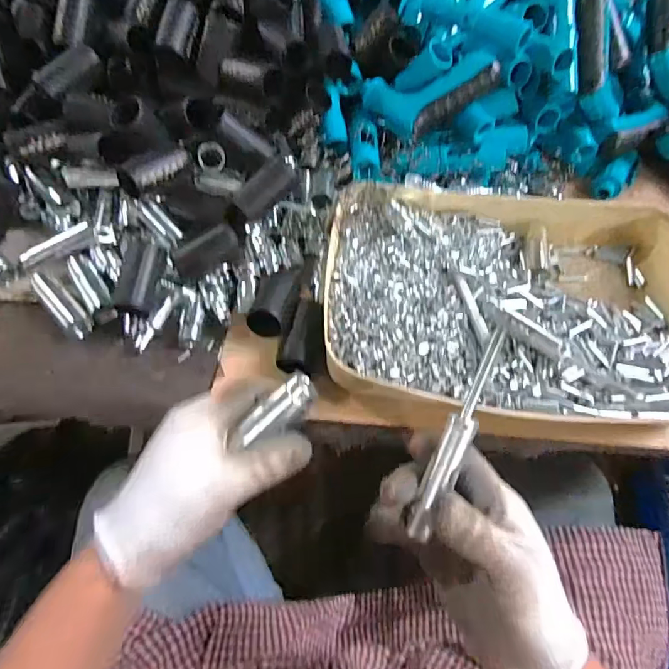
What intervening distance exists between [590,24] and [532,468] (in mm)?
491

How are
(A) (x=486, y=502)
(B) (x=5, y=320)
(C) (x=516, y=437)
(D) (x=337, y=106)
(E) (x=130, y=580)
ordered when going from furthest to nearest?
1. (D) (x=337, y=106)
2. (B) (x=5, y=320)
3. (C) (x=516, y=437)
4. (A) (x=486, y=502)
5. (E) (x=130, y=580)

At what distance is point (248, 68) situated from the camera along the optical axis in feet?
1.469

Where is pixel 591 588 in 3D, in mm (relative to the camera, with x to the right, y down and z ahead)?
(247, 243, 450)

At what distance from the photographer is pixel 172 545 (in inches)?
10.34

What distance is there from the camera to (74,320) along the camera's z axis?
427mm

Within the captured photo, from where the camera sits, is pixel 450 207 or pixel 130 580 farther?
pixel 450 207

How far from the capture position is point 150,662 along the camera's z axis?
0.409 meters

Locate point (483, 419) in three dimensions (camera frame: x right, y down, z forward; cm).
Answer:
(12.9, 7.2, 40.1)

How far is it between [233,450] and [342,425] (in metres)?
0.122

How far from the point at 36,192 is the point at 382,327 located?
0.379 meters

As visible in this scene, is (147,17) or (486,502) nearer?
(486,502)

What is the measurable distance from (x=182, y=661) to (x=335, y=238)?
1.275 ft

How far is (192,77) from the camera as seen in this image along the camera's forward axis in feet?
1.549

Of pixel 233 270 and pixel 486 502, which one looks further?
pixel 233 270

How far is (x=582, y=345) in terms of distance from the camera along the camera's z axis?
402mm

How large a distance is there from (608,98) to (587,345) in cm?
30.4

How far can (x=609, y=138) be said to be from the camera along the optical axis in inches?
19.86

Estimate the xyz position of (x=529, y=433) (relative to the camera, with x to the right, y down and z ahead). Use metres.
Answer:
(0.168, 0.085, 0.400)

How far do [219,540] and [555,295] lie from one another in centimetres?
42.8

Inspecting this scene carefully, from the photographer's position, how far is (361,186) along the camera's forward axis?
0.457 m

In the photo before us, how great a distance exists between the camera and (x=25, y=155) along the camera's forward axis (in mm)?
461

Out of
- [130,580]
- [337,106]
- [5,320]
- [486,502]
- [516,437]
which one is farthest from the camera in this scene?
[337,106]
